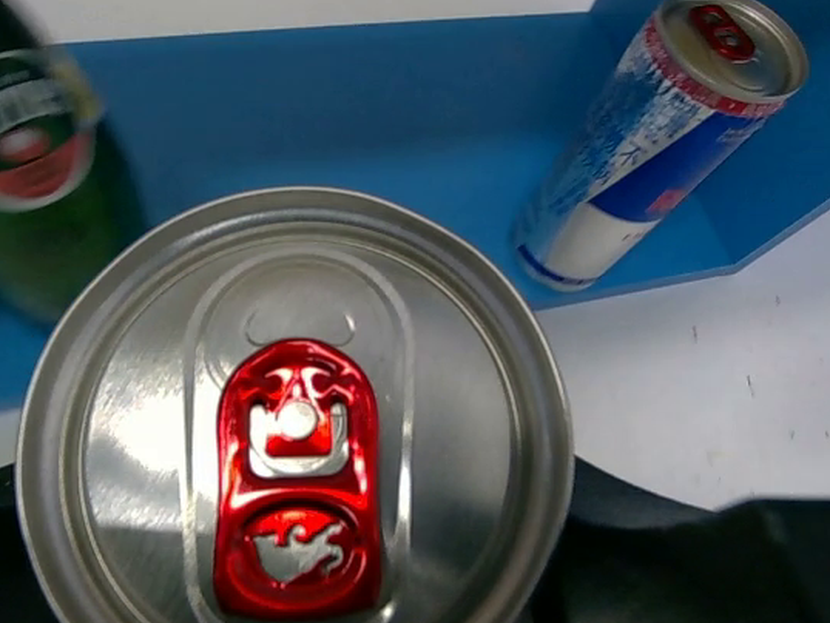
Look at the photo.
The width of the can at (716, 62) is 49 millimeters.
